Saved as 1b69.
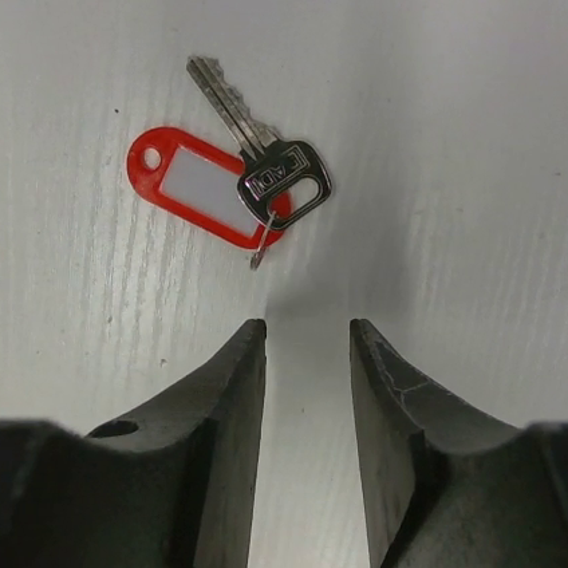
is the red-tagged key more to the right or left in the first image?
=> left
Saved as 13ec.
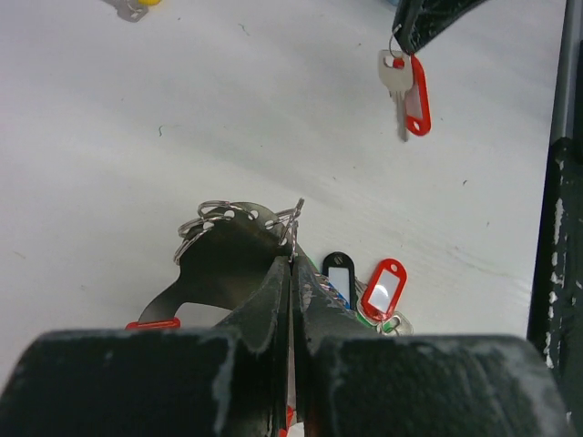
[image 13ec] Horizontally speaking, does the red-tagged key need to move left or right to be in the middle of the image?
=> left
